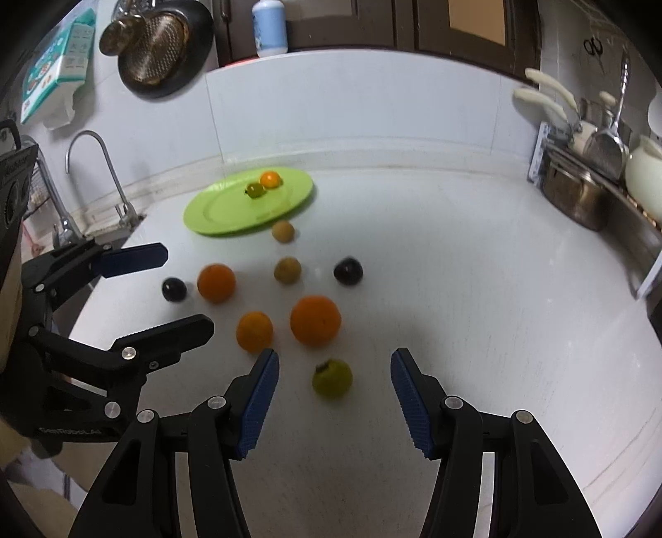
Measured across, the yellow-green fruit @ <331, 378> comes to 2.7 cm.
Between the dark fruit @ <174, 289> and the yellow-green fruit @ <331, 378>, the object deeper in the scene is the dark fruit.
